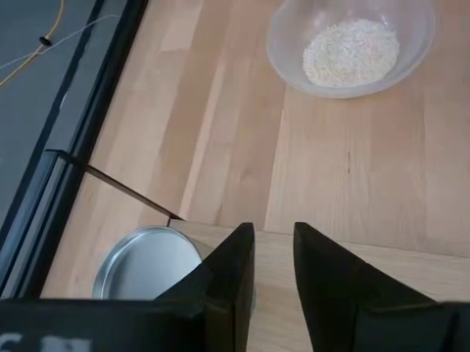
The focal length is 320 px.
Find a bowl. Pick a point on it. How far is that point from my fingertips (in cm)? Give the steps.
Where the fingertips would meet: pixel (272, 234), depth ≈ 11.0 cm
Bowl: pixel (304, 16), depth ≈ 35.2 cm
Forward = object depth − fingertip depth = 35.2 − 11.0 = 24.2 cm
Right of the fingertips ≈ 5.8 cm
Down from the fingertips ≈ -20.2 cm
Distance = √(forward² + right² + down²) = √(24.2² + 5.8² + (-20.2)²) = 32.1 cm
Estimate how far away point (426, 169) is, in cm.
28.5
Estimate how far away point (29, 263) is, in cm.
35.3
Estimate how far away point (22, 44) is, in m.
2.242
